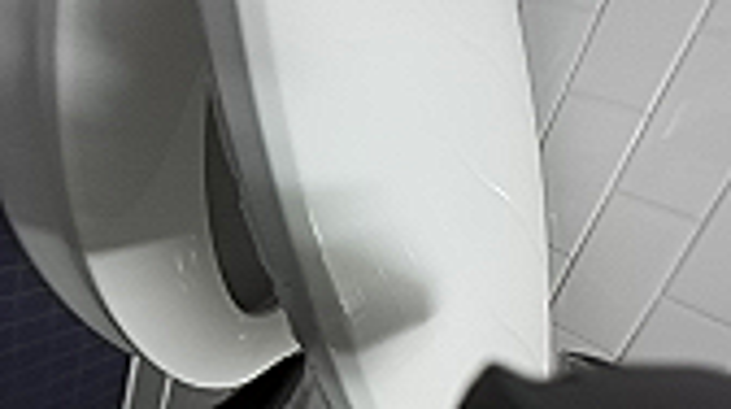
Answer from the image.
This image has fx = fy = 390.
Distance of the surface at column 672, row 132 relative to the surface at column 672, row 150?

It's about 1.6 centimeters.

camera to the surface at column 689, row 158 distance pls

Somewhere near 36.5 centimeters.

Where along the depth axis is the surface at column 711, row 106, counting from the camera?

It's about 35.1 centimeters away.

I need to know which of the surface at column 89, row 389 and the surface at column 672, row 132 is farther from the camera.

It would be the surface at column 89, row 389.

